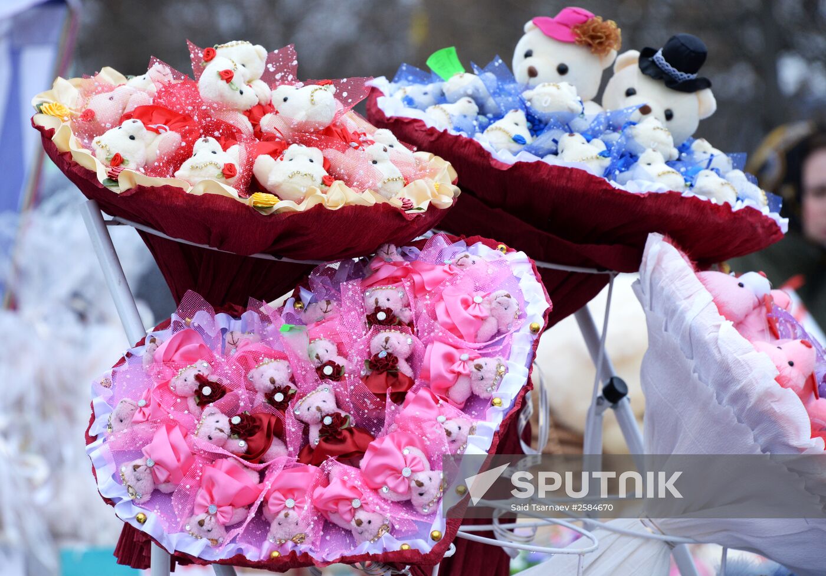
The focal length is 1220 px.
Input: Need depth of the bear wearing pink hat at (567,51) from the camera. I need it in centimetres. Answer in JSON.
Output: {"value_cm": 132.7}
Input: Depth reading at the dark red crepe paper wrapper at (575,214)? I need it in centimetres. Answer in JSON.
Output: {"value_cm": 123.4}
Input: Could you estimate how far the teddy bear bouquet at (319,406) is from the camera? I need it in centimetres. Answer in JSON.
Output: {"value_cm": 103.3}
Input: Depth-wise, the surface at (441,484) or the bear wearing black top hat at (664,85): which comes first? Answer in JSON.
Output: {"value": "surface at (441,484)"}
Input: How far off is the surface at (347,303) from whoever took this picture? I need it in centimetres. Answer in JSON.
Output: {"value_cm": 109.5}
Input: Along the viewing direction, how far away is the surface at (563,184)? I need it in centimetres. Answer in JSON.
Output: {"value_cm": 119.7}
